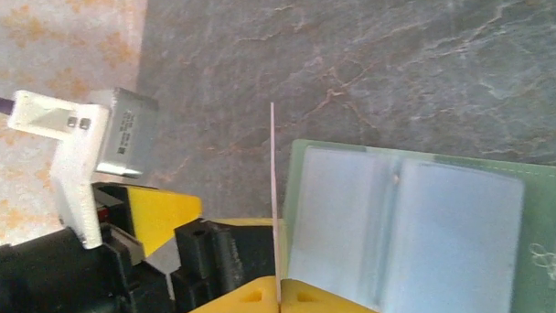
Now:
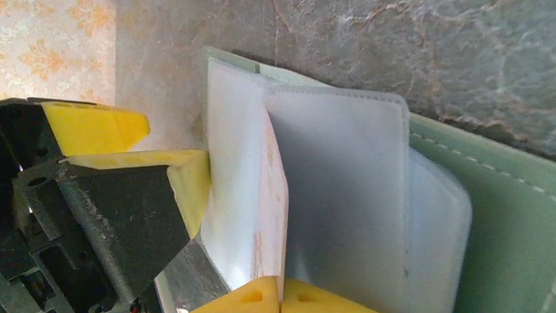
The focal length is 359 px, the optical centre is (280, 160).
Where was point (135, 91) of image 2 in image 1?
hidden
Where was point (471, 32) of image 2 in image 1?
[488, 117]
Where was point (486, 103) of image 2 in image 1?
[502, 143]
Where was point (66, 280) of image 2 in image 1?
hidden
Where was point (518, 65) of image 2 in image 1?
[512, 127]
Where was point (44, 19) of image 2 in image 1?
hidden
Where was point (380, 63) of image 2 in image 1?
[443, 135]
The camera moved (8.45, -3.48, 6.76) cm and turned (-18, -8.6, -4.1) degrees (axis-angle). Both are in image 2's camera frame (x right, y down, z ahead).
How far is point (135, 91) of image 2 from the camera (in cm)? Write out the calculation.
In image 1: hidden, so can't triangulate
Depth ≈ 38.9 cm
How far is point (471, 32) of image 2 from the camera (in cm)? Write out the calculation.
In image 1: (488, 117)
Lens distortion: small
With the camera's turn undone = (488, 117) rotated by (18, 8.6, 4.1) degrees = (600, 2)
Parallax in x = 600 − 471 = 129 px
Pixels from centre = 600 − 280 = 320 px
Depth = (focal length × move right − pixels from centre × move ahead) ÷ parallax = (359 × 8.45 − 320 × 6.76) ÷ 129 = (3033.55 − 2163.2) ÷ 129 = 870.35 ÷ 129 = 6.7 cm
